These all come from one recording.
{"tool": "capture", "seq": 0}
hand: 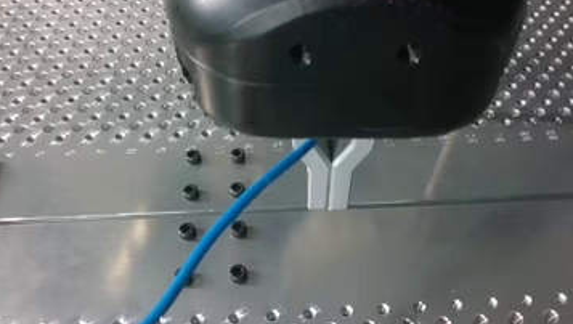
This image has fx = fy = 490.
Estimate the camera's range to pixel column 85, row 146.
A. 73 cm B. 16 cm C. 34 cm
C. 34 cm
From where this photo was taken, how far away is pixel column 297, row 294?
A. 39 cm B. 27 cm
B. 27 cm
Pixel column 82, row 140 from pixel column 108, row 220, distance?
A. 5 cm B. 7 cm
B. 7 cm
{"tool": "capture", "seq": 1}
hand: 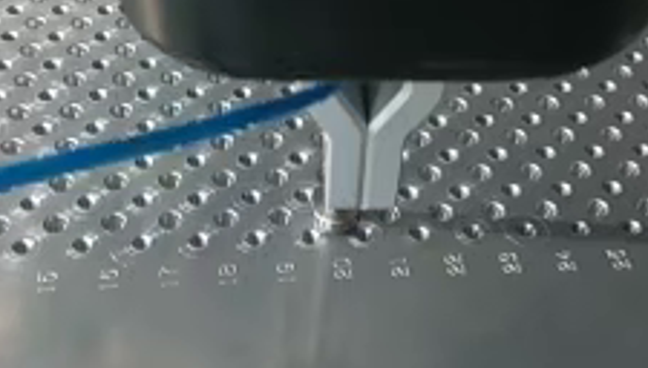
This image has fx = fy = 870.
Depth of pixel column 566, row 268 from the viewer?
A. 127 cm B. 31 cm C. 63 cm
B. 31 cm
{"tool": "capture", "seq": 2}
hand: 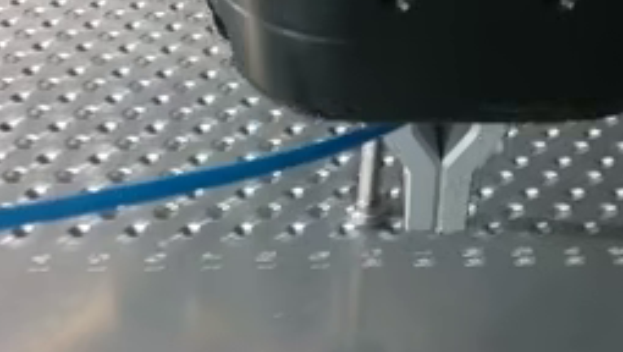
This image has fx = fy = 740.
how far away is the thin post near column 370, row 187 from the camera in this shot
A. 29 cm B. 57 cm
A. 29 cm
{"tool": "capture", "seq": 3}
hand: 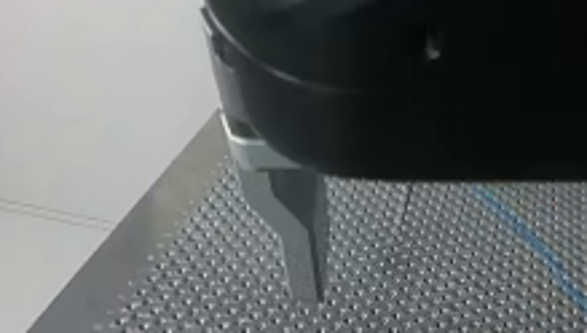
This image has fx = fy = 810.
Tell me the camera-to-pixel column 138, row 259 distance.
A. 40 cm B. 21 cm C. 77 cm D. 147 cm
C. 77 cm
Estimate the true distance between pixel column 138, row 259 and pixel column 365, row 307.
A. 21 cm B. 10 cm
A. 21 cm
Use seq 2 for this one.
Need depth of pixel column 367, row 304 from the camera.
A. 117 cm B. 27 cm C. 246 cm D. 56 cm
B. 27 cm
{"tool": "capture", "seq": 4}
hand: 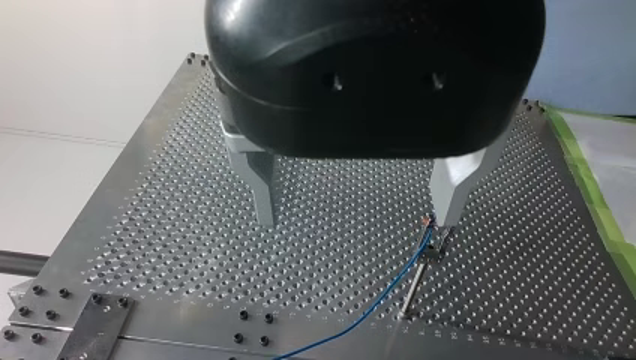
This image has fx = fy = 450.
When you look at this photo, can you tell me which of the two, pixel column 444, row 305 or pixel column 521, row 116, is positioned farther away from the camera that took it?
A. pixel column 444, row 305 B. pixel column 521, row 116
B. pixel column 521, row 116
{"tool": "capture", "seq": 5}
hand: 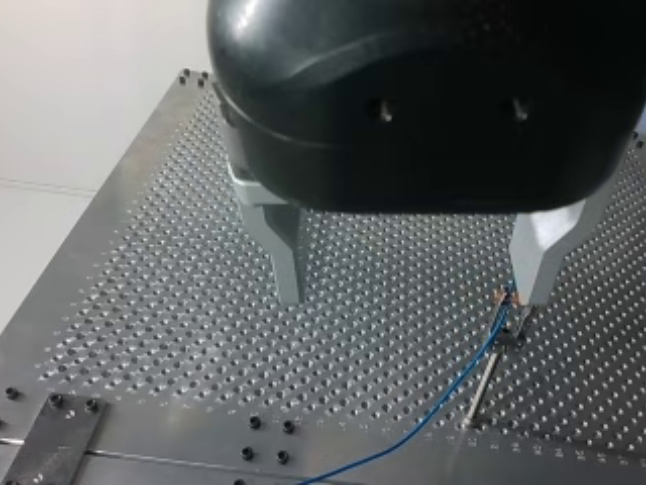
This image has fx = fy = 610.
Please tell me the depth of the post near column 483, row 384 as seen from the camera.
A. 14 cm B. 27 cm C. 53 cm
C. 53 cm
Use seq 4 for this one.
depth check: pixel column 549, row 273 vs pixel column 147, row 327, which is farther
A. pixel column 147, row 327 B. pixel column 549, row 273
B. pixel column 549, row 273
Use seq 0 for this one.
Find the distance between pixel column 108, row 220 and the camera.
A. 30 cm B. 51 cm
A. 30 cm
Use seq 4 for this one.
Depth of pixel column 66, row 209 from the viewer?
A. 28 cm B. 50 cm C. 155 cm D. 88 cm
C. 155 cm
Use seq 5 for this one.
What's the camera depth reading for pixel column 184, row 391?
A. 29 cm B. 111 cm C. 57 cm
C. 57 cm
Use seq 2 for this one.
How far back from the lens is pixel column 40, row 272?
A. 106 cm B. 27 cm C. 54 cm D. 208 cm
B. 27 cm
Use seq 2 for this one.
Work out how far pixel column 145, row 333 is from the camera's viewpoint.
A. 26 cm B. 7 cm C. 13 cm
A. 26 cm
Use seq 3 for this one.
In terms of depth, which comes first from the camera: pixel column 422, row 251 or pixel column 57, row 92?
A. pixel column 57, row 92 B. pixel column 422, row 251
B. pixel column 422, row 251
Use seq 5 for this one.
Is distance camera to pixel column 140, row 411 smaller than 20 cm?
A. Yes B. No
B. No
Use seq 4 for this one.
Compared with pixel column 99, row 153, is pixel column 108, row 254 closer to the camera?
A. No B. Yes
B. Yes
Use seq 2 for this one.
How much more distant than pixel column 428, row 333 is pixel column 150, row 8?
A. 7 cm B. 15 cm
B. 15 cm
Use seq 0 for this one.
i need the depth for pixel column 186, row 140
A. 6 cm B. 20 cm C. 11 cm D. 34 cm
D. 34 cm
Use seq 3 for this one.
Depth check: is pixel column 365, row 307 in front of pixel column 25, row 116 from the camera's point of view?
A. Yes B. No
A. Yes
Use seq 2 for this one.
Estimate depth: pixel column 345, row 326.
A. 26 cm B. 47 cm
A. 26 cm
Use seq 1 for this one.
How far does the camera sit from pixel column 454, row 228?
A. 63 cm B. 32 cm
B. 32 cm
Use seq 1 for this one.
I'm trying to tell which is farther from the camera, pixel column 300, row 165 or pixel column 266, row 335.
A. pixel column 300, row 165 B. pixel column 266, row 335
A. pixel column 300, row 165
